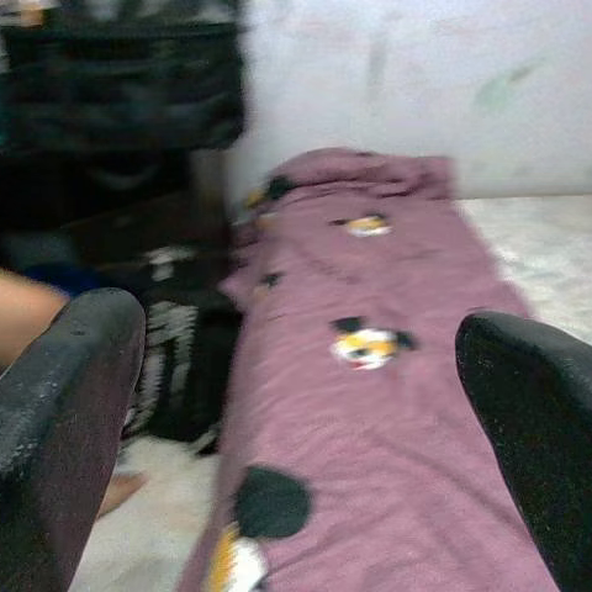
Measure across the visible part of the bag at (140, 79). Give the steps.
Actual span ≈ 42.9 cm
Edges: (7, 84), (241, 77)
Span in pixels = sqrt((241 - 7)^2 + (84 - 77)^2) = 234 px
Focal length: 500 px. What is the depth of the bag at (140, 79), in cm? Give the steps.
Depth = focal length * actual span / span in pixels = 500 * 42.9 / 234 = 91.7 cm
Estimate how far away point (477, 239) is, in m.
1.034
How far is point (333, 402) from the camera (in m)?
0.645
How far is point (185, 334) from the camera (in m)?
1.073
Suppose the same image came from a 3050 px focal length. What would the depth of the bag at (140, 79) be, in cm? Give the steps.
Depth = focal length * actual span / span in pixels = 3050 * 42.9 / 234 = 559.2 cm
